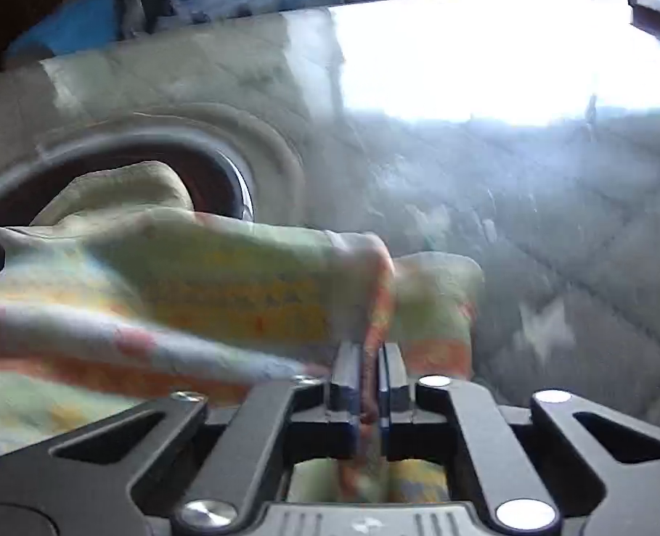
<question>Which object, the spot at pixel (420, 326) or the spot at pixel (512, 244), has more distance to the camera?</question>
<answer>I'd go with the spot at pixel (512, 244).</answer>
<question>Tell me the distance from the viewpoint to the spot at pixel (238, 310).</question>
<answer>Roughly 18.5 centimetres.</answer>
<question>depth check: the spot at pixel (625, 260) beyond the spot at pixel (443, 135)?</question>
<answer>No</answer>
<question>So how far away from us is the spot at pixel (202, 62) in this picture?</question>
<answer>Somewhere near 47.5 centimetres.</answer>
